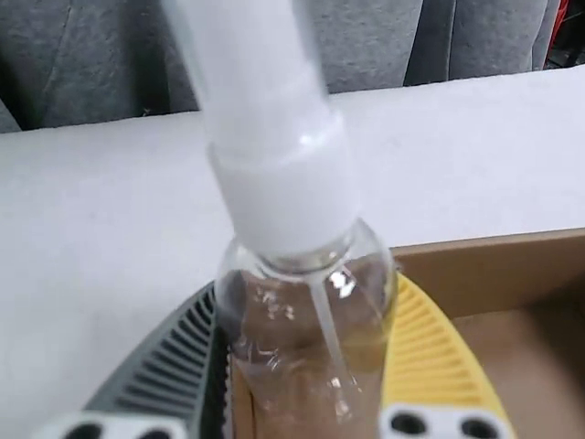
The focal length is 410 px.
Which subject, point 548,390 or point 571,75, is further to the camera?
point 571,75

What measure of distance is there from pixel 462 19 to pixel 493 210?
15.6cm

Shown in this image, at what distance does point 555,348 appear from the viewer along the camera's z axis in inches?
7.06

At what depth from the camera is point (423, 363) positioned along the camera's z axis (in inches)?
3.63

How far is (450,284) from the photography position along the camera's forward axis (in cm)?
17.1

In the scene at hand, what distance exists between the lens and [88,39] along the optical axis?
25.2 cm

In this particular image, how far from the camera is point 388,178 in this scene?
0.839 feet

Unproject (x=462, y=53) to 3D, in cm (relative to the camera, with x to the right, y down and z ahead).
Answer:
(13.1, -13.0, 32.3)

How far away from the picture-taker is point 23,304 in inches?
7.42

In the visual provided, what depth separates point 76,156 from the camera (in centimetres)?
26.1

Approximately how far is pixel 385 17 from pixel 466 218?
0.465 feet

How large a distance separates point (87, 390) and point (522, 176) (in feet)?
0.86

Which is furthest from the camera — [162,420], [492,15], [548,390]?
[492,15]

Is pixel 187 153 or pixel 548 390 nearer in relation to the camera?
pixel 548 390

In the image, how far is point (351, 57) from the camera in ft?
0.94

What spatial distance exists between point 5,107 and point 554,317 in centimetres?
35.7

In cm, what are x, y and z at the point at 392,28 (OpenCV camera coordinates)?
(6.6, -12.8, 27.8)
